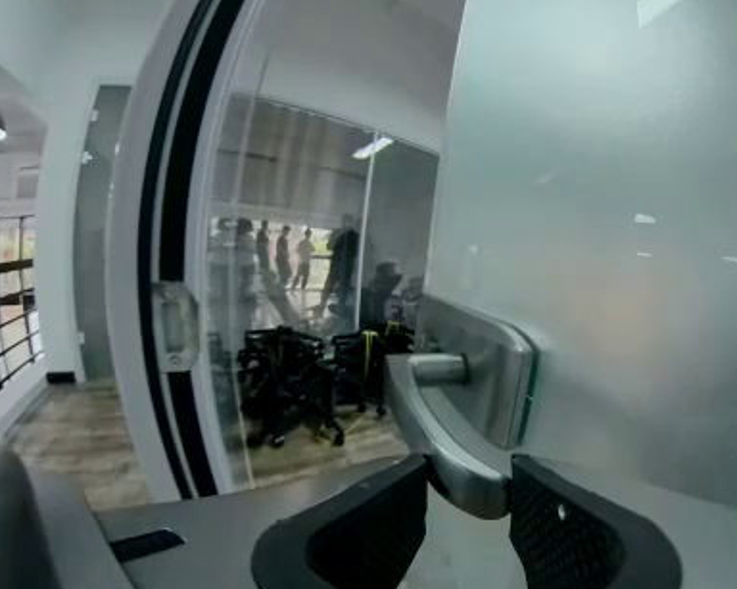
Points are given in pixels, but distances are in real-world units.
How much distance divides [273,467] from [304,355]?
2.461ft

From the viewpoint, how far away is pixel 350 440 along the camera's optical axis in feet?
5.066

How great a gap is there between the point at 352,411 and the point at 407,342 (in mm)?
749

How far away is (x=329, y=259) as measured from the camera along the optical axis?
7.872 feet

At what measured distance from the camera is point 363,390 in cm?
185.9

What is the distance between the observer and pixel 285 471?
1.303 meters

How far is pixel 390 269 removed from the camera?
2.699 meters

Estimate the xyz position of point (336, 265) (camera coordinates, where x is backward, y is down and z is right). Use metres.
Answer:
(-2.433, -0.233, -0.259)

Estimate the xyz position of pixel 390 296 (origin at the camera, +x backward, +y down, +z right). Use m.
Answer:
(-2.708, 0.016, 0.199)

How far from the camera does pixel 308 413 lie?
163.8cm

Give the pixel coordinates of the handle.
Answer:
(444,424)

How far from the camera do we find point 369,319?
2613mm

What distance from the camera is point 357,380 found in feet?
6.167
